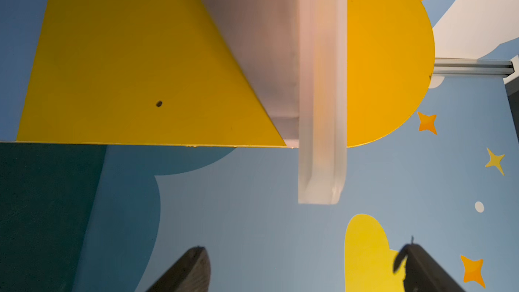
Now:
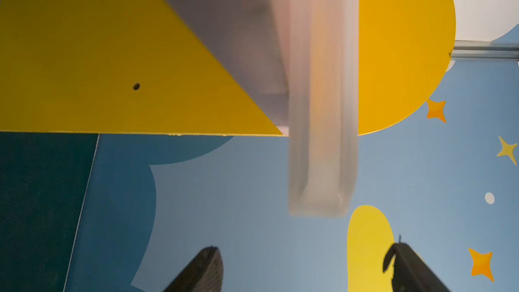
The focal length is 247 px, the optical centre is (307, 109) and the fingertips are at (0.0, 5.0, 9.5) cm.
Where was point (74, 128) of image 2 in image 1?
[102, 140]
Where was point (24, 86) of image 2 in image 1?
[59, 102]
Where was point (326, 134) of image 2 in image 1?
[324, 137]
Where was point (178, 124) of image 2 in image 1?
[196, 136]
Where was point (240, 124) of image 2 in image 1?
[251, 136]
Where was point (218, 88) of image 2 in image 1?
[234, 104]
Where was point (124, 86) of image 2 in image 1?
[148, 103]
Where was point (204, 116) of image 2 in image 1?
[218, 129]
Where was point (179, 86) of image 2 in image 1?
[197, 103]
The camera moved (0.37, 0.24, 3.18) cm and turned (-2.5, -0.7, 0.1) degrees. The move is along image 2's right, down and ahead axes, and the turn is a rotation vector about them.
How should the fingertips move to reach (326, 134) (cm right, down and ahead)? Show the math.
Match in image 1: (324, 137)
Lens distortion: small
Corrected for the turn = (324, 137) rotated by (2.5, 0.7, -0.1) degrees = (327, 126)
Shift in y = 126 - 134 = -8 px, too small to triangulate
Estimated depth ≈ 6.9 cm
Right of the camera = (x - centre x) × depth / focal length = (326 - 307) × 6.9 / 247 = 0.5 cm
Down from the camera = (y - centre y) × depth / focal length = (134 - 109) × 6.9 / 247 = 0.7 cm
From the fingertips = (right, down, depth) - fingertips = (0.5, 0.7, 6.9) - (0.0, 5.0, 9.5) = (0.5, -4.3, -2.6) cm
Between the fingers? no
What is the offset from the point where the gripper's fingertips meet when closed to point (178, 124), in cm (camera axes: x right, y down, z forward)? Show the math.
Match in image 1: (196, 136)
Lens distortion: small
Corrected for the turn = (196, 136) rotated by (2.5, 0.7, -0.1) degrees = (200, 125)
Shift in x = 200 - 178 = 22 px
Pixels from centre = 200 - 307 = -107 px
Depth = (focal length × move right - pixels from centre × move ahead) / shift = (247 × 0.37 - (-107) × 3.18) / 22 = (91.39 - (-340.26)) / 22 = 431.65 / 22 = 19.6 cm
Right of the camera = (x - centre x) × depth / focal length = (178 - 307) × 19.6 / 247 = -10.2 cm
Down from the camera = (y - centre y) × depth / focal length = (124 - 109) × 19.6 / 247 = 1.2 cm
From the fingertips = (right, down, depth) - fingertips = (-10.2, 1.2, 19.6) - (0.0, 5.0, 9.5) = (-10.2, -3.8, 10.1) cm
Between the fingers? no
